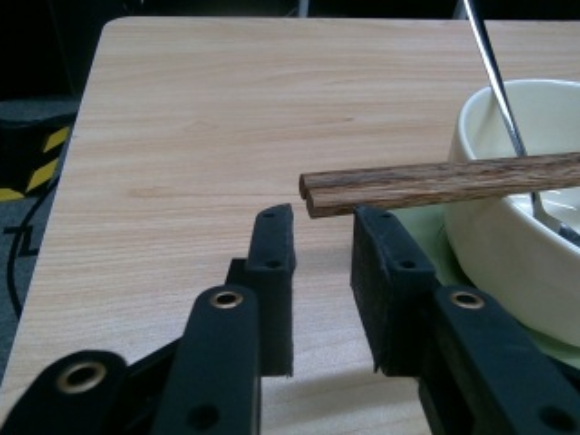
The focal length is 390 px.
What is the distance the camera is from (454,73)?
1.095 feet

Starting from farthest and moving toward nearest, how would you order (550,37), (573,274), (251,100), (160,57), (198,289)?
(550,37) → (160,57) → (251,100) → (198,289) → (573,274)

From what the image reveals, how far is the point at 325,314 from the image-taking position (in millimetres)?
168

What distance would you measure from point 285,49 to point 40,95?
1.476 meters

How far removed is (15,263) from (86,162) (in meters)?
0.912

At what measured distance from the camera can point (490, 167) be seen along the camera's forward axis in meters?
0.114

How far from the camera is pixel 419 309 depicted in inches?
2.97

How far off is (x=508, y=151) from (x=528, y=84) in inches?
1.25

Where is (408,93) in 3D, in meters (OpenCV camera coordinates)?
(0.091, -0.095, 0.303)

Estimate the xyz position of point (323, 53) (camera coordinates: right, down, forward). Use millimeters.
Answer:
(28, -141, 337)

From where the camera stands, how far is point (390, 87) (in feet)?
1.005

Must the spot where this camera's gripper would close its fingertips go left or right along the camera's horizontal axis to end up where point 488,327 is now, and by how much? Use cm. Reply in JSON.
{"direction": "right", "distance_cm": 2.4}

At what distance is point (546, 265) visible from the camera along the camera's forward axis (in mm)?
118

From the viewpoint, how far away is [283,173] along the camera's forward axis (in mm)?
227

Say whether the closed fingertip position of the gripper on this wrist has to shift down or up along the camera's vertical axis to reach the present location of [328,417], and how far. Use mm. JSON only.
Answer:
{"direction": "down", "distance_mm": 64}

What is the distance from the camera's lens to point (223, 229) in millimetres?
194

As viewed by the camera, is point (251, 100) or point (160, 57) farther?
point (160, 57)

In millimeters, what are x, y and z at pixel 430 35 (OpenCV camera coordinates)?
(138, -179, 387)

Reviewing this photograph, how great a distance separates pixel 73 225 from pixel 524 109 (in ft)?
0.726

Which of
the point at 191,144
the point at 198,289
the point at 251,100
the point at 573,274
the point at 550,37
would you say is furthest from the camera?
the point at 550,37

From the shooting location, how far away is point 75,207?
196 millimetres

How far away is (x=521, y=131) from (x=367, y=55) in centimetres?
18.7

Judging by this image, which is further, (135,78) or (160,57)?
(160,57)

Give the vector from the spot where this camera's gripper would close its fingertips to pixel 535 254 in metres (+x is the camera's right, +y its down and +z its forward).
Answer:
(0.066, 0.004, 0.006)

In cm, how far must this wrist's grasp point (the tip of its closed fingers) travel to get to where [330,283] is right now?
6.9

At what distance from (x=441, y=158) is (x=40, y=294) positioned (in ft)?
0.754

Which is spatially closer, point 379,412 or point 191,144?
point 379,412
